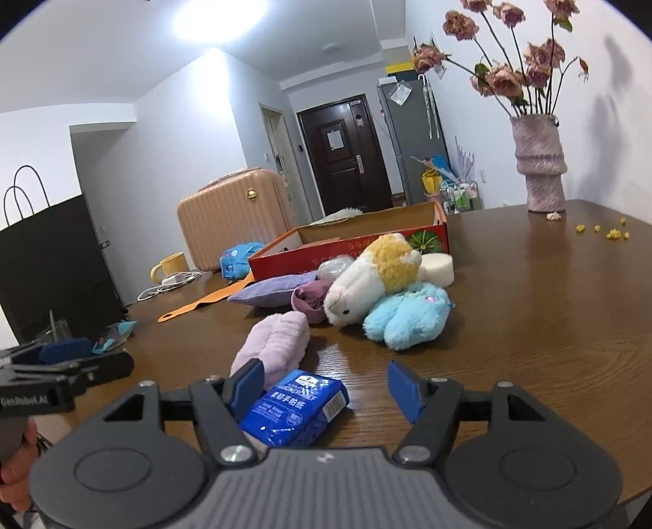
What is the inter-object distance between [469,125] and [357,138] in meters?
3.07

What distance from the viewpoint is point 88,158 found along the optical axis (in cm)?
304.1

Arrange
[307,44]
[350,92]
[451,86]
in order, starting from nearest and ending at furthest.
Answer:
1. [451,86]
2. [307,44]
3. [350,92]

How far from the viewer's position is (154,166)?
294.6 centimetres

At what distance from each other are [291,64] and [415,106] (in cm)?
208.1

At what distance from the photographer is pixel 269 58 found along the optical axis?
3.00 meters

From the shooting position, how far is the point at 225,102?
2.52m

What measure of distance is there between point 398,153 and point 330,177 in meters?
2.01

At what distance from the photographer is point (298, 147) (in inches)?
172.43

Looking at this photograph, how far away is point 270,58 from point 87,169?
3043 millimetres

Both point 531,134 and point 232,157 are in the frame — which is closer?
point 531,134

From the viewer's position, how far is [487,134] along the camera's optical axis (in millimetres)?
1397

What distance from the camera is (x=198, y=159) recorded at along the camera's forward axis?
2.82m

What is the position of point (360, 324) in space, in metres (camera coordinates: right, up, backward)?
(0.037, -0.035, -0.344)

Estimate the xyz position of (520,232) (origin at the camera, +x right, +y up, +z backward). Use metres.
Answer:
(0.369, 0.117, -0.487)

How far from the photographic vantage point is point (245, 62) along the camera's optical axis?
288.5 centimetres

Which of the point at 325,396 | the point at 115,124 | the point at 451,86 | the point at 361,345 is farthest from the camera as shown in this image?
the point at 115,124

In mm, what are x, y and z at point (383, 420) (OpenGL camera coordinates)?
(41, -92, -204)

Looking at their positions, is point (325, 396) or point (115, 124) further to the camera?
point (115, 124)

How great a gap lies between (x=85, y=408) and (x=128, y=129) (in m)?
4.00

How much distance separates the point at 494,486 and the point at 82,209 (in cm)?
73.3

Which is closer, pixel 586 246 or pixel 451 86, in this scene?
pixel 586 246

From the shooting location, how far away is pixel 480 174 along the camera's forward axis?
178.8 cm
